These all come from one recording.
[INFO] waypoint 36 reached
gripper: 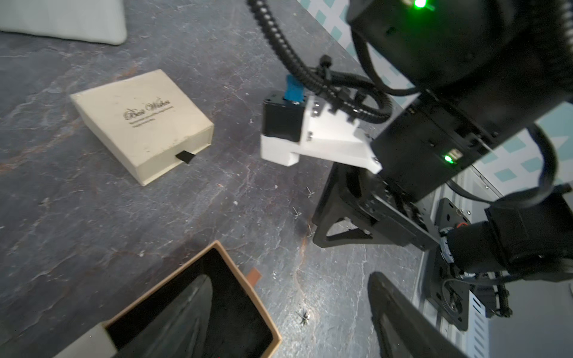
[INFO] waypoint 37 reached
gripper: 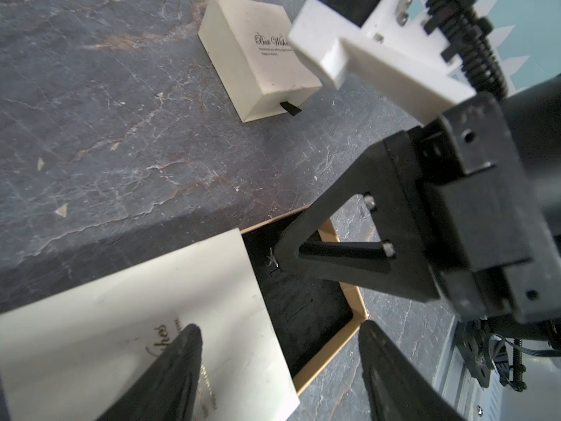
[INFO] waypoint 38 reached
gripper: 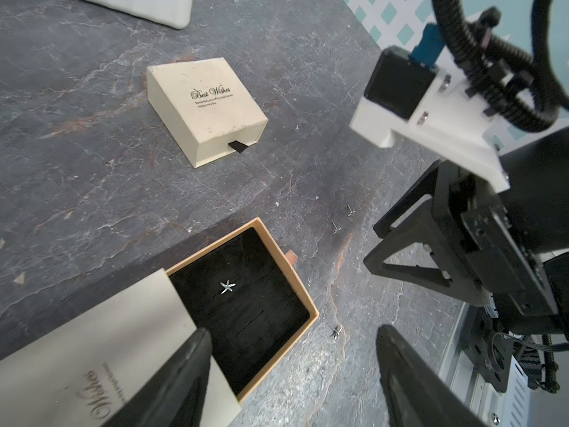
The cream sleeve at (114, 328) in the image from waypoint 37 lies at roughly 90 millimetres from the camera.
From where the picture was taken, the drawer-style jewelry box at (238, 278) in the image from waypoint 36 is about 163 millimetres away.
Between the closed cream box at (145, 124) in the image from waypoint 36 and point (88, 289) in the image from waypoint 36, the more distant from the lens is the closed cream box at (145, 124) in the image from waypoint 36.
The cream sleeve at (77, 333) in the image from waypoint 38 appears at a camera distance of 124 millimetres.
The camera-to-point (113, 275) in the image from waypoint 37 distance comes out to 95 millimetres.
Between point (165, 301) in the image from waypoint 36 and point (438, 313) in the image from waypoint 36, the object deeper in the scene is point (438, 313) in the image from waypoint 36.
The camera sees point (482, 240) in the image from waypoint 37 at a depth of 74 millimetres.
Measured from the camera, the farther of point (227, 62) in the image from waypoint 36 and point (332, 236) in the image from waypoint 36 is point (227, 62) in the image from waypoint 36.
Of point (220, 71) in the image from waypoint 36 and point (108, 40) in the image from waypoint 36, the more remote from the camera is point (220, 71) in the image from waypoint 36.
